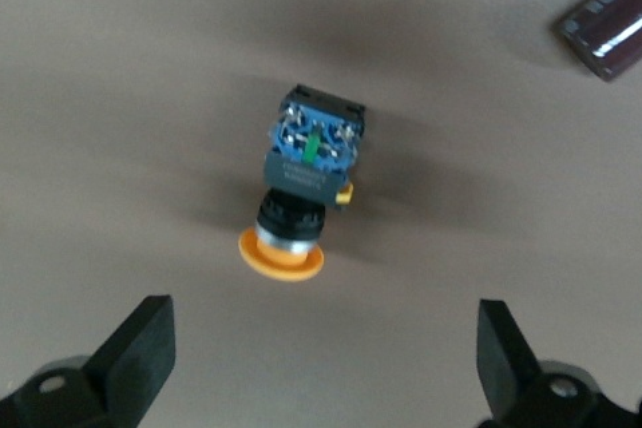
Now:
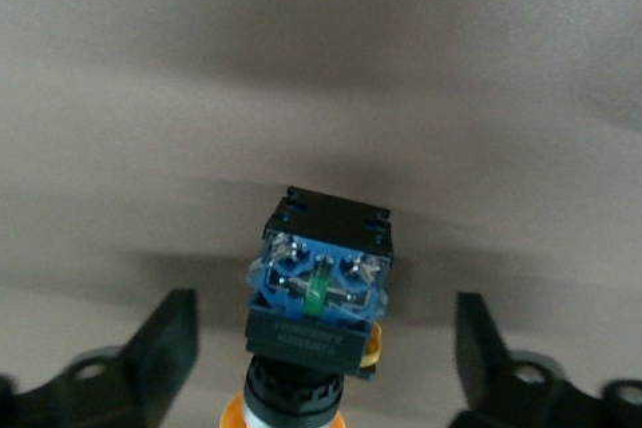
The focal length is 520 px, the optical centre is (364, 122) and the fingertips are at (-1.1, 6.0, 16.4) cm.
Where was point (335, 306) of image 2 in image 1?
[323, 157]
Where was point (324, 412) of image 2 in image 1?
[310, 231]
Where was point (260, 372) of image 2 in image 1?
[269, 203]
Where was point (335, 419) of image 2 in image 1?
[317, 243]
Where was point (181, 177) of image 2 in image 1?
[224, 72]
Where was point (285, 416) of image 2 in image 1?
[285, 229]
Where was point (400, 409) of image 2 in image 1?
[364, 255]
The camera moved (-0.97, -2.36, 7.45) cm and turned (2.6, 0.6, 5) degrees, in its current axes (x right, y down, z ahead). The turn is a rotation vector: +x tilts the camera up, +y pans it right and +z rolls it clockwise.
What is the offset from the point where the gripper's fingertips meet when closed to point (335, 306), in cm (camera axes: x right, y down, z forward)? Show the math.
Match in image 1: (323, 157)
Lens distortion: small
With the camera's turn undone = (323, 157) rotated by (-2.6, -0.6, -5) degrees = (322, 185)
Disparity in y = 185 - 306 = -121 px
Pixels from centre = 185 - 122 = 63 px
Depth = (focal length · move down - pixels from centre · move ahead) / disparity = (520 · (-2.36) - 63 · 7.45) / (-121) = (-1227.2 - 469.35) / (-121) = -1696.55 / (-121) = 14.0 cm
Right of the camera = (x - centre x) · depth / focal length = (335 - 364) · 14.0 / 520 = -0.8 cm
Down from the camera = (y - centre y) · depth / focal length = (306 - 122) · 14.0 / 520 = 5.0 cm
Offset = (right, down, depth) - fingertips = (-0.8, 5.0, 14.0) - (-1.1, 6.0, 16.4) = (0.3, -1.0, -2.4) cm
Would closing now pinch that exact spot? maybe
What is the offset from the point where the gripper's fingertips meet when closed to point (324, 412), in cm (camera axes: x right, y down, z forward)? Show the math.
Match in image 1: (310, 231)
Lens distortion: small
With the camera's turn undone = (310, 231) rotated by (-2.6, -0.6, -5) degrees = (315, 261)
Disparity in y = 261 - 412 = -151 px
Pixels from centre = 261 - 122 = 139 px
Depth = (focal length · move down - pixels from centre · move ahead) / disparity = (520 · (-2.36) - 139 · 7.45) / (-151) = (-1227.2 - 1035.55) / (-151) = -2262.75 / (-151) = 15.0 cm
Right of the camera = (x - centre x) · depth / focal length = (324 - 364) · 15.0 / 520 = -1.2 cm
Down from the camera = (y - centre y) · depth / focal length = (412 - 122) · 15.0 / 520 = 8.4 cm
Offset = (right, down, depth) - fingertips = (-1.2, 8.4, 15.0) - (-1.1, 6.0, 16.4) = (-0.1, 2.4, -1.4) cm
Would closing now pinch that exact spot? no
